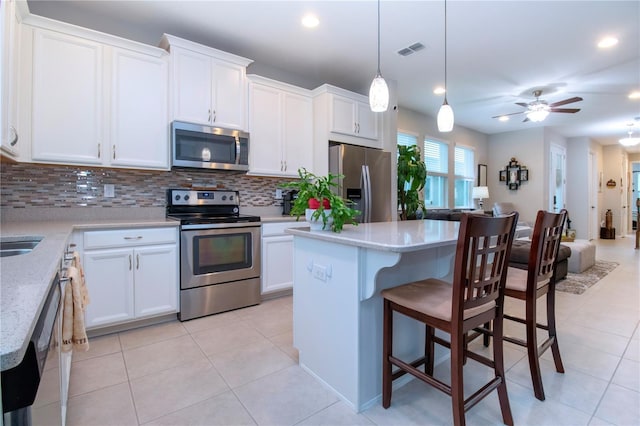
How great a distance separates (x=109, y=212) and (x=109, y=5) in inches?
69.0

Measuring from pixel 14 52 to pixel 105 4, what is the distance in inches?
40.0

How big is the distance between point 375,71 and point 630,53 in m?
2.78

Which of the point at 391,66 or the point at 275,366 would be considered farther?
the point at 391,66

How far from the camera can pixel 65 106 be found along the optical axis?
2520 millimetres

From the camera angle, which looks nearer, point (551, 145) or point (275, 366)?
point (275, 366)

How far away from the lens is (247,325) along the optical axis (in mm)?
2773

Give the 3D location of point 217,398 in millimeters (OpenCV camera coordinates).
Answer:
(-562, 1018, 1780)

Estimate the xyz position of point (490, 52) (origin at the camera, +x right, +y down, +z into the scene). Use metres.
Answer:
(1.89, -1.78, 3.59)

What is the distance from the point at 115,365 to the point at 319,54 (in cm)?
341

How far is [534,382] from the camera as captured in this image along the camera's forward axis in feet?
5.83

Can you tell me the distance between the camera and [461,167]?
7.04m

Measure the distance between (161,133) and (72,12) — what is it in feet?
4.05

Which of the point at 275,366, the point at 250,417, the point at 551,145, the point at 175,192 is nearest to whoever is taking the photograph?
the point at 250,417

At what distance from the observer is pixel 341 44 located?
3381mm

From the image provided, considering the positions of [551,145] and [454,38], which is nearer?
[454,38]

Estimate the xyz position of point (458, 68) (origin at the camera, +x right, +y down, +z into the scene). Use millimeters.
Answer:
(1715, -1790, 4020)

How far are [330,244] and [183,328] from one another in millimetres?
1714

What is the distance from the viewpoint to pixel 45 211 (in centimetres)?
267

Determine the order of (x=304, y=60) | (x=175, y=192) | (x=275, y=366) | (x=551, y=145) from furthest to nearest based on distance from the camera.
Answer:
(x=551, y=145) → (x=304, y=60) → (x=175, y=192) → (x=275, y=366)

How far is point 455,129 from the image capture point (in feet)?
22.3

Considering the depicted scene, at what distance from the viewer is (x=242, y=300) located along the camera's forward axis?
10.4 ft

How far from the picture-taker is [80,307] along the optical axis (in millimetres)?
1338
